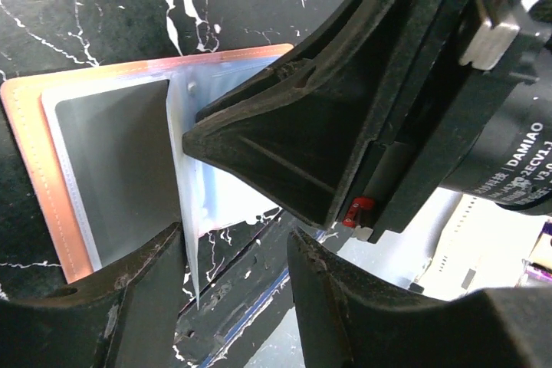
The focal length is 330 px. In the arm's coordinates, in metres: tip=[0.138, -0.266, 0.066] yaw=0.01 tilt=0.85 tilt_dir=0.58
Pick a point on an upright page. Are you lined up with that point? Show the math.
Upright page: pixel (185, 192)
Going straight down, the gripper lands at: (187, 199)
Offset right in the picture ≈ -0.003 m
Offset up in the picture ≈ 0.006 m
Picture right, in the arm's axes = (cos(yaw), sin(yaw)) = (cos(0.01), sin(0.01)) = (1.000, 0.010)
Picture up, in the arm's axes = (-sin(yaw), cos(yaw)) = (-0.010, 1.000)
Move = offset right × picture right + offset up × picture up = -0.003 × (1.000, 0.010) + 0.006 × (-0.010, 1.000) = (-0.003, 0.006) m
Target = tip + move = (0.138, -0.266) + (-0.003, 0.006) = (0.135, -0.260) m
Length of the move = √((-0.003)² + 0.006²) = 0.007 m
Lined up (within 0.02 m)? 0.007 < 0.02, so yes
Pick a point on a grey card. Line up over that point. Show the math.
Grey card: pixel (120, 161)
Going straight down, the gripper lands at: (187, 199)
Offset right in the picture ≈ -0.025 m
Offset up in the picture ≈ 0.024 m
Picture right, in the arm's axes = (cos(yaw), sin(yaw)) = (cos(0.01), sin(0.01)) = (1.000, 0.010)
Picture up, in the arm's axes = (-sin(yaw), cos(yaw)) = (-0.010, 1.000)
Move = offset right × picture right + offset up × picture up = -0.025 × (1.000, 0.010) + 0.024 × (-0.010, 1.000) = (-0.025, 0.024) m
Target = tip + move = (0.138, -0.266) + (-0.025, 0.024) = (0.113, -0.242) m
Length of the move = √((-0.025)² + 0.024²) = 0.035 m
Lined up already (within 0.02 m)? 0.035 ≥ 0.02, so no
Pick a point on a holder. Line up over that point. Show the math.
Holder: pixel (37, 161)
Going straight down, the gripper lands at: (187, 199)
Offset right in the picture ≈ -0.060 m
Offset up in the picture ≈ 0.035 m
Picture right, in the arm's axes = (cos(yaw), sin(yaw)) = (cos(0.01), sin(0.01)) = (1.000, 0.010)
Picture up, in the arm's axes = (-sin(yaw), cos(yaw)) = (-0.010, 1.000)
Move = offset right × picture right + offset up × picture up = -0.060 × (1.000, 0.010) + 0.035 × (-0.010, 1.000) = (-0.060, 0.034) m
Target = tip + move = (0.138, -0.266) + (-0.060, 0.034) = (0.078, -0.232) m
Length of the move = √((-0.060)² + 0.034²) = 0.069 m
Lined up already (within 0.02 m)? 0.069 ≥ 0.02, so no
